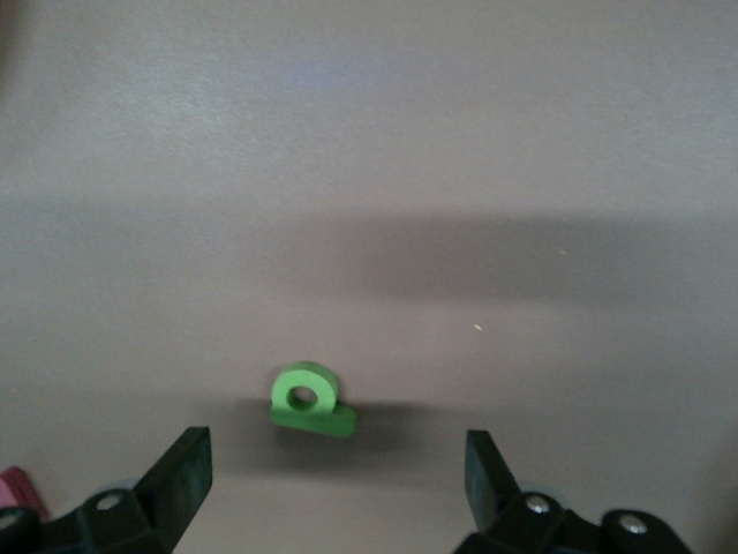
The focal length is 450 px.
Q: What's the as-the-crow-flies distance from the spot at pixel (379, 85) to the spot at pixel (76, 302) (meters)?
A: 0.138 meters.
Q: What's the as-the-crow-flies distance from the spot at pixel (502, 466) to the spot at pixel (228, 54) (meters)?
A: 0.154 meters.
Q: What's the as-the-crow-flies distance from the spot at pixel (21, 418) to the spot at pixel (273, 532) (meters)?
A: 0.113 meters.
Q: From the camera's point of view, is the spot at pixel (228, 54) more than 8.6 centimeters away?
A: Yes.
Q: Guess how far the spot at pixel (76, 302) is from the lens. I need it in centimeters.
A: 16.9 centimeters.
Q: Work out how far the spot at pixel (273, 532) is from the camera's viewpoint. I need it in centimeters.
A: 18.6 centimeters.
